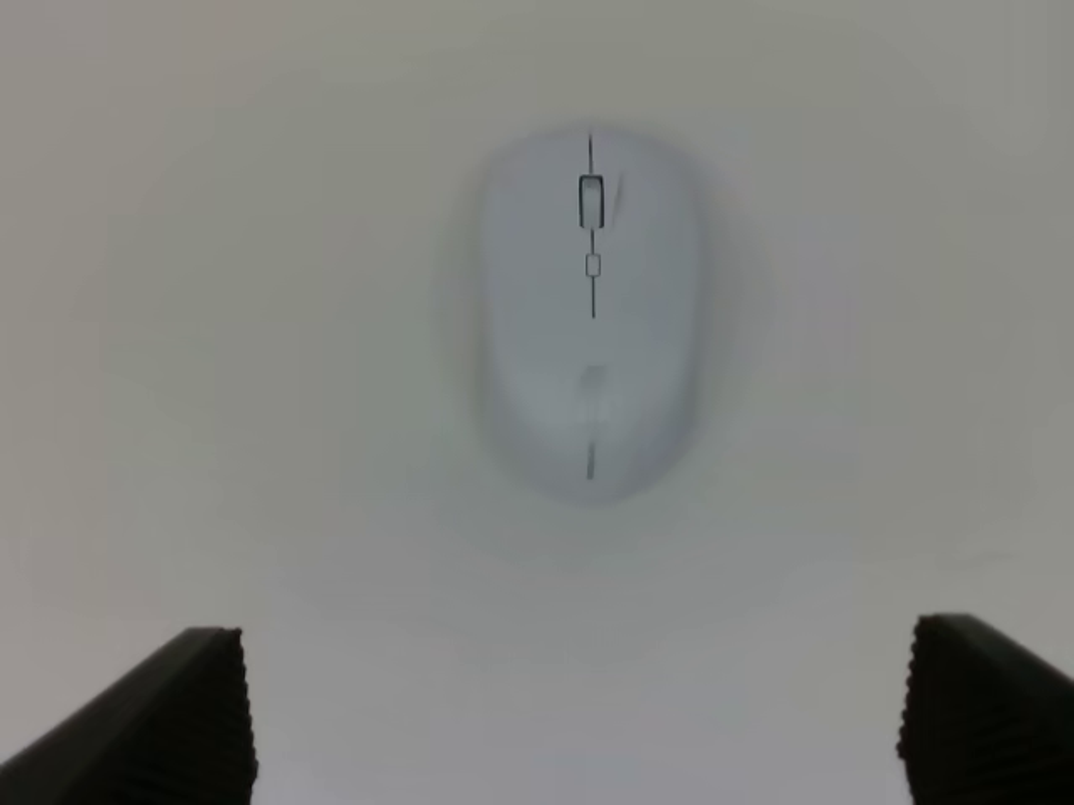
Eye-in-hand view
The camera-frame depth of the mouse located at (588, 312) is 27.8 cm.
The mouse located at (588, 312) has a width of 6.4 cm.
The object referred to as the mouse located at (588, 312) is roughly 10.3 cm long.
